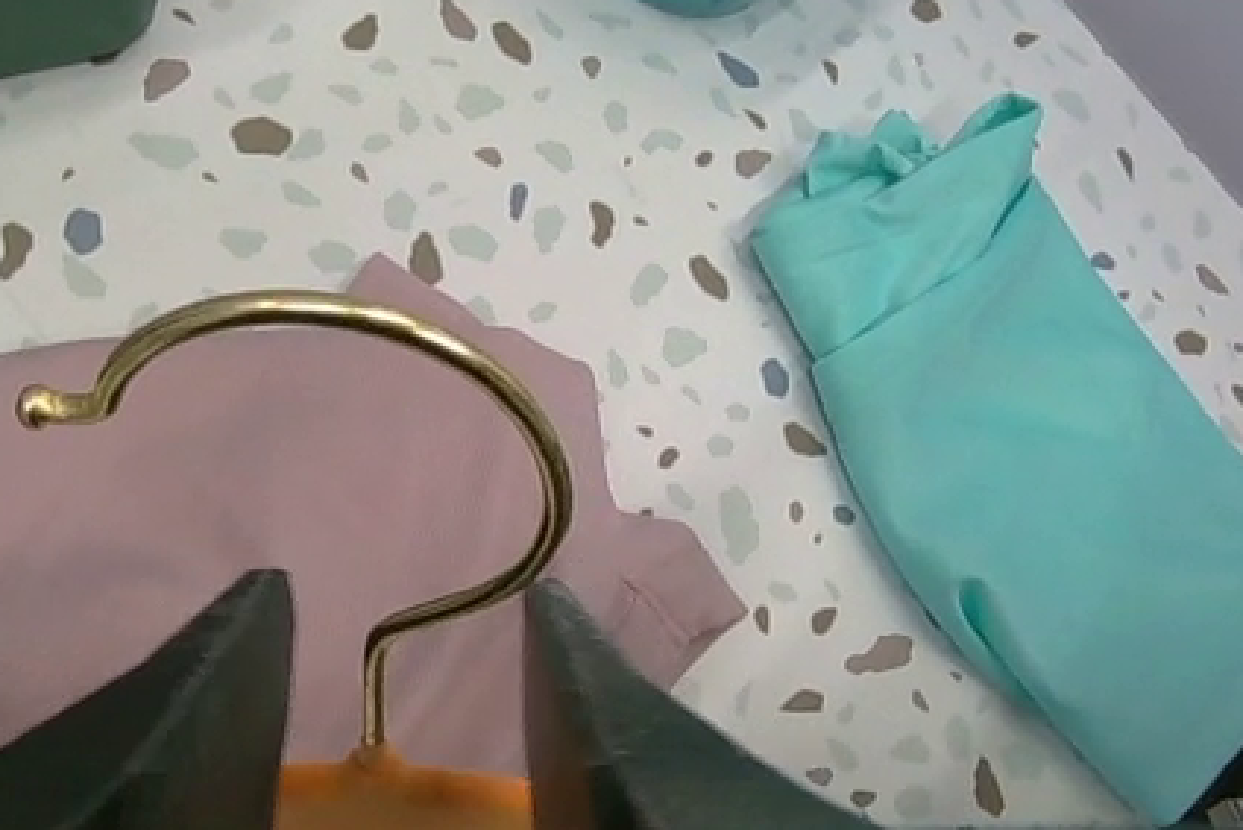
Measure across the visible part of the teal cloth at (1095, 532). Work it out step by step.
Real span ≈ 27.5 cm
Endpoints: (834, 137), (1238, 749)
Span in pixels = √((1238 - 834)² + (749 - 137)²) = 733 px
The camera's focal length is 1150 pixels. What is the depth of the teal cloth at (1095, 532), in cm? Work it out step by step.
Depth = focal length · real span / span in pixels = 1150 · 27.5 / 733 = 43.1 cm
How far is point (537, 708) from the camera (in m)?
0.108
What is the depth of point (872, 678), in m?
0.405
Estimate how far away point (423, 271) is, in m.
0.399
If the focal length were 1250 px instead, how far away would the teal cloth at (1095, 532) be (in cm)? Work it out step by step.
Depth = focal length · real span / span in pixels = 1250 · 27.5 / 733 = 46.9 cm
